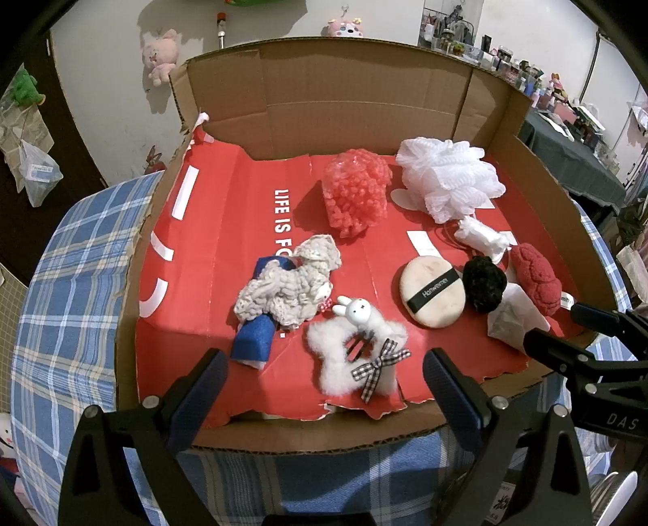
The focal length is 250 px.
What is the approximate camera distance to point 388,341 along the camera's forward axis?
0.452ft

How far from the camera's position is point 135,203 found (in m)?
0.227

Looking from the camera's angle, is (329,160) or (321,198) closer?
(321,198)

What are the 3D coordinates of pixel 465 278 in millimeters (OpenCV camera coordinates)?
(107, -2, 167)

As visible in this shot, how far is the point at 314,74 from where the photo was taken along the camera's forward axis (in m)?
0.169

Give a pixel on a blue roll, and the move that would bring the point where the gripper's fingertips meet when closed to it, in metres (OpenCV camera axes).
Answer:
(255, 338), offset (-0.041, 0.000, 0.011)

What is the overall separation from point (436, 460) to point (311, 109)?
0.309 metres

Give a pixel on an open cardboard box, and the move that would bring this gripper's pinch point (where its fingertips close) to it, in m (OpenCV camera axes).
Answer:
(324, 101), offset (0.000, -0.210, 0.066)

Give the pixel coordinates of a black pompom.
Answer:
[484,285]

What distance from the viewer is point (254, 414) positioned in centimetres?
12.8

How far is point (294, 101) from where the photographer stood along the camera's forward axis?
19.2 centimetres

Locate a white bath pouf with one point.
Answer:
[450,178]

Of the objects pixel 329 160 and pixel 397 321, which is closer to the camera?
pixel 397 321

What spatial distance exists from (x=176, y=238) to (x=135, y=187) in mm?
196

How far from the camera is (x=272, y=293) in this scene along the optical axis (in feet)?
0.420

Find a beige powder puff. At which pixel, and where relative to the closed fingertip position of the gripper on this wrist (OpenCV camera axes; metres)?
(431, 293), offset (0.074, -0.026, 0.029)

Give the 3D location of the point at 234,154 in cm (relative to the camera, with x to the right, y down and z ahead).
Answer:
(-9.2, -12.8, 21.7)

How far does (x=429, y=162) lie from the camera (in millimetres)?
176

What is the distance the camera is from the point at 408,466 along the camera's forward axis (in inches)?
4.56

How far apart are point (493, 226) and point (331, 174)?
0.188 m

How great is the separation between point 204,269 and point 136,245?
0.180 ft

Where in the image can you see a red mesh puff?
[357, 189]

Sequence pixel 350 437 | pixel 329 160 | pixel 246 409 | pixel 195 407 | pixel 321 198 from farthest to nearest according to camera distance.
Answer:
pixel 329 160 → pixel 321 198 → pixel 246 409 → pixel 350 437 → pixel 195 407
